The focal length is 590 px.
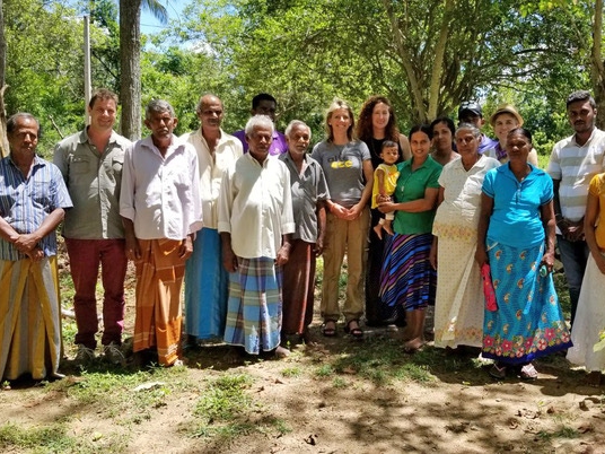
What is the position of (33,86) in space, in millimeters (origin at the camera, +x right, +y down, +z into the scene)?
(-10583, -5531, 23600)

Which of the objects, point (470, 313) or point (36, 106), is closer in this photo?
point (470, 313)

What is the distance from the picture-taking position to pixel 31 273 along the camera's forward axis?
4.10 metres

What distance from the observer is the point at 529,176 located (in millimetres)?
4153

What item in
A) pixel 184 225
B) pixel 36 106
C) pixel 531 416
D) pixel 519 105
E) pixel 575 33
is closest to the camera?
pixel 531 416

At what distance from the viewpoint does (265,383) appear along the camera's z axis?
4234 mm

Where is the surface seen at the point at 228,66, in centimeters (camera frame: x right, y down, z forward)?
(-281, -613, 2260)

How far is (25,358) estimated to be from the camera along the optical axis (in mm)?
4183

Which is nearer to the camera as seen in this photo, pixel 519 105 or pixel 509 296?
pixel 509 296

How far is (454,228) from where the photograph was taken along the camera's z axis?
4.45m

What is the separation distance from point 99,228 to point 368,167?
7.45 ft

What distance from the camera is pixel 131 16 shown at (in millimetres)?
8701

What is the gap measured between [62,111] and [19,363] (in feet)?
82.3

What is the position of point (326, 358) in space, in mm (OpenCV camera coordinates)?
(199, 1070, 4797)

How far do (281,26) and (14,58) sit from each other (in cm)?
1432

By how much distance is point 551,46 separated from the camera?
11.7m

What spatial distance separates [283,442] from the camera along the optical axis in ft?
11.0

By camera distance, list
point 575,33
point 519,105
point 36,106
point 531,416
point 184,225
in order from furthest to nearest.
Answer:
point 519,105, point 36,106, point 575,33, point 184,225, point 531,416

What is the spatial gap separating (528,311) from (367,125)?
2.21 metres

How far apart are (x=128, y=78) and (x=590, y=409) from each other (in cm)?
749

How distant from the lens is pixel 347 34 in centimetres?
1254

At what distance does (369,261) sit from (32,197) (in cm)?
289

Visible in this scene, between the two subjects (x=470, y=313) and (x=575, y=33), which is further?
(x=575, y=33)
